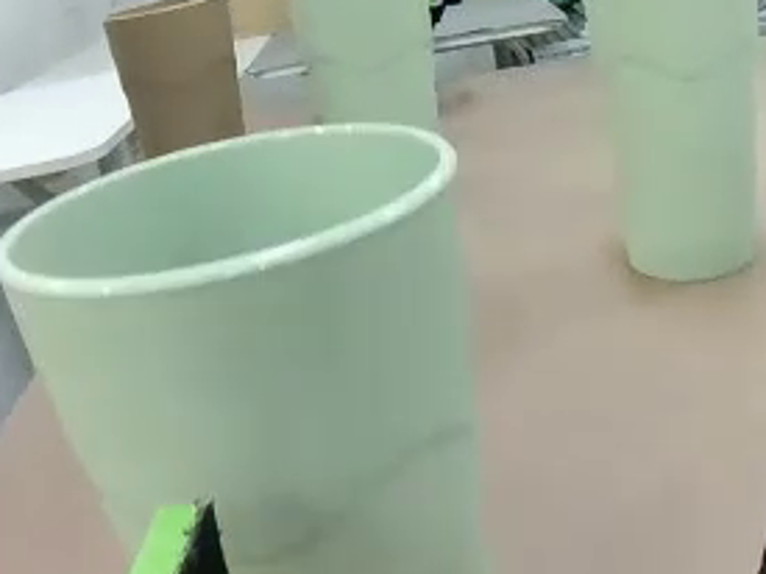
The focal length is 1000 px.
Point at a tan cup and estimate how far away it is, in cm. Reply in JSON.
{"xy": [171, 45], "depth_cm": 64.2}
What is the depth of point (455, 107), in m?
0.946
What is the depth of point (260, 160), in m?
0.229
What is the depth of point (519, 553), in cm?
32.0
